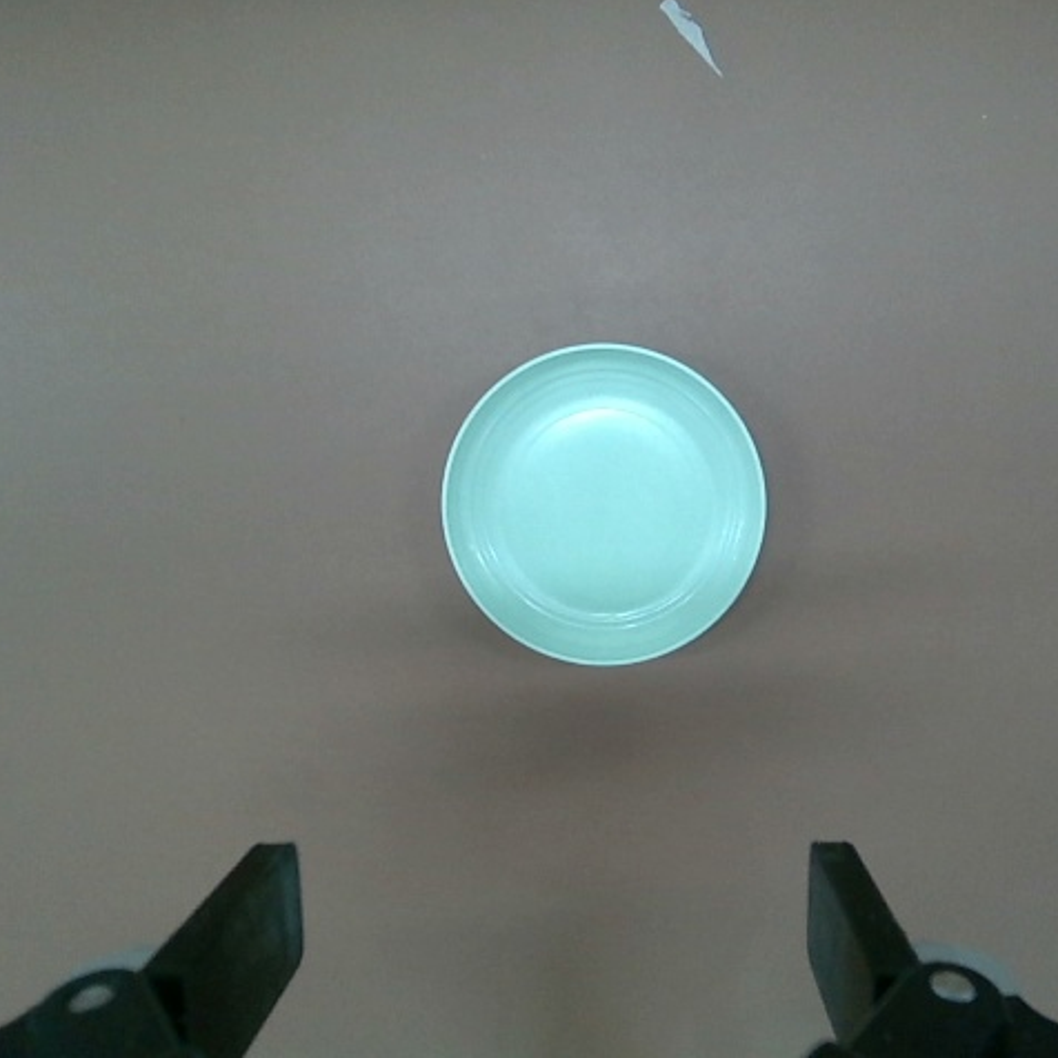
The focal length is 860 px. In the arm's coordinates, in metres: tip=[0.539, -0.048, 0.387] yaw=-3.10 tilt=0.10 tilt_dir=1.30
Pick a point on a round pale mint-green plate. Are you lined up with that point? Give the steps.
Round pale mint-green plate: at (601, 490)
Where the gripper would land: (613, 524)
Offset right in the picture ≈ -0.008 m
Offset up in the picture ≈ 0.021 m
Picture right, in the arm's axes = (cos(yaw), sin(yaw)) = (cos(-3.10), sin(-3.10)) = (-0.999, -0.042)
Picture up, in the arm's axes = (-sin(yaw), cos(yaw)) = (0.042, -0.999)
Move = offset right · picture right + offset up · picture up = -0.008 · (-0.999, -0.042) + 0.021 · (0.042, -0.999) = (0.009, -0.021) m
Target = tip + move = (0.539, -0.048) + (0.009, -0.021) = (0.548, -0.069) m
Length of the move = √(0.009² + (-0.021)²) = 0.023 m
Lined up (within 0.02 m)? 0.023 ≥ 0.02, so no
